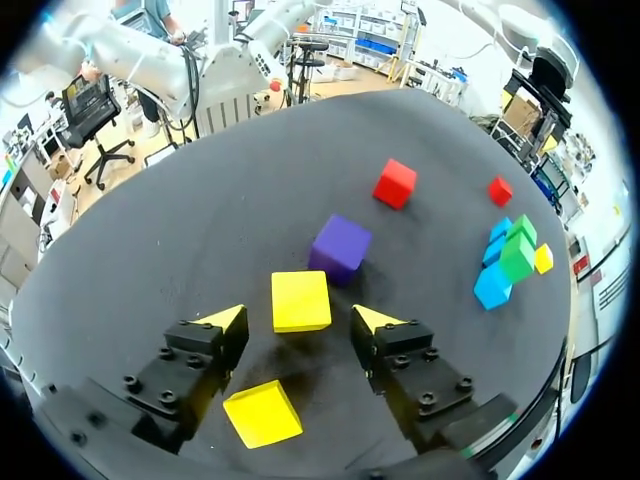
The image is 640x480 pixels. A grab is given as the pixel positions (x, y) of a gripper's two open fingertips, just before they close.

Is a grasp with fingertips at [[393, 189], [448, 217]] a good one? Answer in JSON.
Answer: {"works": false, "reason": "finger_hits_object"}

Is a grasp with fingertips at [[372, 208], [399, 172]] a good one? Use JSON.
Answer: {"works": true}

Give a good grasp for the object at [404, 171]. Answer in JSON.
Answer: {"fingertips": [[368, 177], [414, 204]]}

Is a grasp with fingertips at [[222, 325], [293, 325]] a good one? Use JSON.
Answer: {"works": false, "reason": "finger_hits_object"}

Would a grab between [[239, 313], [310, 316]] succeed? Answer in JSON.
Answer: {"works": false, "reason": "finger_hits_object"}

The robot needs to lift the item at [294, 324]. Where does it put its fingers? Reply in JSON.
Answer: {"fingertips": [[256, 309], [338, 303]]}

